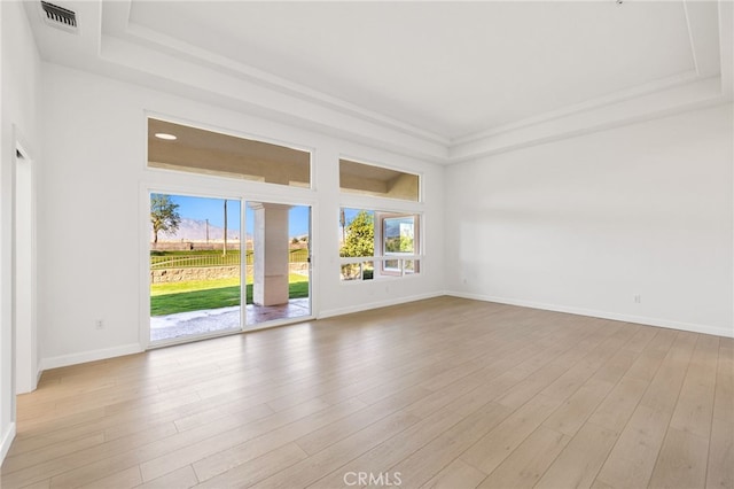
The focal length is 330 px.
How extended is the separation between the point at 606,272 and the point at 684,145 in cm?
216

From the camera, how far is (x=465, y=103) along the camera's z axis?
210 inches

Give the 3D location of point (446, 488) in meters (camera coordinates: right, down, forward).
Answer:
(0.42, 1.29, 1.72)

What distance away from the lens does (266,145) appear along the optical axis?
201 inches

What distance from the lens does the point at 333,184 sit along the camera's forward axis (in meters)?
5.84

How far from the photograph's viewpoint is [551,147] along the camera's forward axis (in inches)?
242

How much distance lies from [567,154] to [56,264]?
24.9 ft

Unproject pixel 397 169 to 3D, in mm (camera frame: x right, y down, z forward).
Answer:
(652, -1611, 6980)

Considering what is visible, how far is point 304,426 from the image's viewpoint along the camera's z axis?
91.0 inches

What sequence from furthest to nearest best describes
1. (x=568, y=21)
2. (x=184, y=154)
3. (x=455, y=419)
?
(x=184, y=154)
(x=568, y=21)
(x=455, y=419)

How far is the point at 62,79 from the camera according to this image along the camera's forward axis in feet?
11.4

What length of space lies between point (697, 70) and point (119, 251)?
742cm

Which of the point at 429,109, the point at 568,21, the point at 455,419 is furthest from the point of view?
the point at 429,109

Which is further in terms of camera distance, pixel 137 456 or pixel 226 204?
pixel 226 204

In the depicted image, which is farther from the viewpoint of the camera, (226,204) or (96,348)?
(226,204)

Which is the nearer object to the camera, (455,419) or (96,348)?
(455,419)

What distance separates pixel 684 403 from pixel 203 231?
17.7 ft

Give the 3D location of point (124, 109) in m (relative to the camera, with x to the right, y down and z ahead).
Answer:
(-2.84, -1.58, 3.81)

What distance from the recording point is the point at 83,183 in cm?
358

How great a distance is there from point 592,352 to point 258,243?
4.74 metres

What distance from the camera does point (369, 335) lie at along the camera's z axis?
455 centimetres

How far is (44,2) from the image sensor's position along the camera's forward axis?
260 cm

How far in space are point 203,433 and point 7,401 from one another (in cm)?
124
